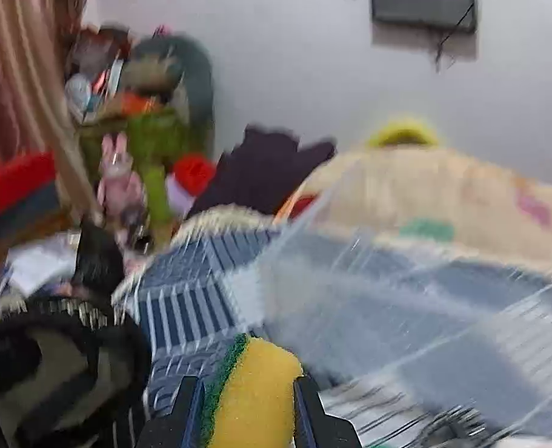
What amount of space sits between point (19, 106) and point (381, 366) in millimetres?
1791

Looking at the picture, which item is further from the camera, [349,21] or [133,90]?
[133,90]

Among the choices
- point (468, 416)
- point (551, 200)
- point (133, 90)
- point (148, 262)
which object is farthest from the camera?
point (133, 90)

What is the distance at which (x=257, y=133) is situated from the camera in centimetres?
90.4

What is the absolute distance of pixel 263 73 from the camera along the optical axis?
5.256 ft

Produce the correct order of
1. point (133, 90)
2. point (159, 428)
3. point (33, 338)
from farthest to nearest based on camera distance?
point (133, 90) → point (33, 338) → point (159, 428)

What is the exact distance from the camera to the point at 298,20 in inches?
56.28

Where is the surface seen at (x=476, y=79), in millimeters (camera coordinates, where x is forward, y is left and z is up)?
(1227, -769, 592)

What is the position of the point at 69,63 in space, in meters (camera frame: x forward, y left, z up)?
(1.663, 1.054, 0.918)

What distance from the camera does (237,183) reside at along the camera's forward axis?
76.2 centimetres

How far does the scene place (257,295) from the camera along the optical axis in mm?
279

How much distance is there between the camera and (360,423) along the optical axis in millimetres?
168

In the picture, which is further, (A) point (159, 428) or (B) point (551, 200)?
(B) point (551, 200)

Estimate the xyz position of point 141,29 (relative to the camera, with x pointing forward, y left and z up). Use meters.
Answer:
(1.724, 0.671, 1.077)

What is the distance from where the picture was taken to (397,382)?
17.5cm

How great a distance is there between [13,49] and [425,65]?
5.684 ft

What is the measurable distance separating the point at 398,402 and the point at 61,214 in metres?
1.11

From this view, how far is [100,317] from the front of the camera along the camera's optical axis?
0.414 ft

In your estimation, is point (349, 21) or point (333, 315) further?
point (349, 21)

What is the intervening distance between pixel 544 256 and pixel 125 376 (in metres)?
0.60

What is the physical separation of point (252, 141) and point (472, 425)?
2.584 ft

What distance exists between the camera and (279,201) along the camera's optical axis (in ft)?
2.42

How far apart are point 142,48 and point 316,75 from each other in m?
0.87
